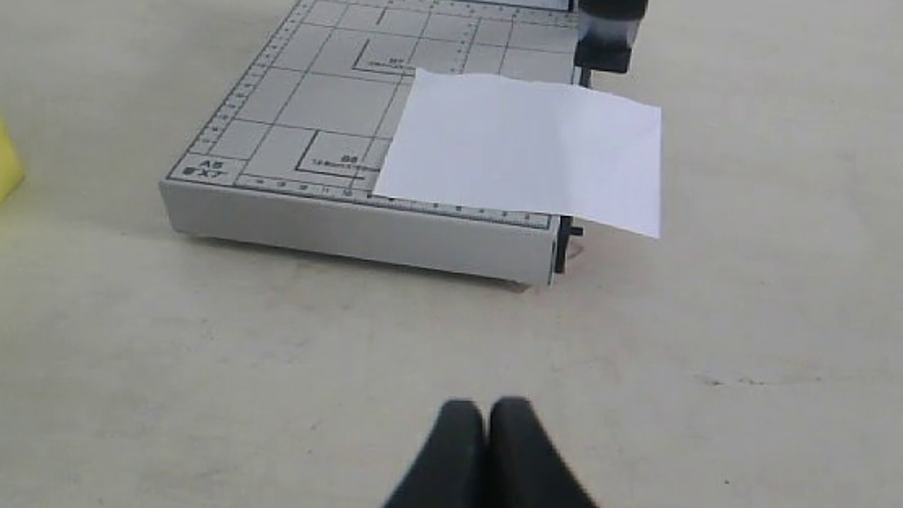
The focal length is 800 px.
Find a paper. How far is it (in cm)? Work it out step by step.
Location: (483, 142)
Edge pixels: (396, 128), (660, 168)
Apparent span = sqrt((660 - 396)^2 + (168 - 128)^2) = 267 px
Real span ≈ 12.9 cm
Depth = focal length * real span / apparent span = 800 * 12.9 / 267 = 38.7 cm
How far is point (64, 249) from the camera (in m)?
0.378
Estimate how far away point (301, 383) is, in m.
0.325
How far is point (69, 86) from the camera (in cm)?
47.8
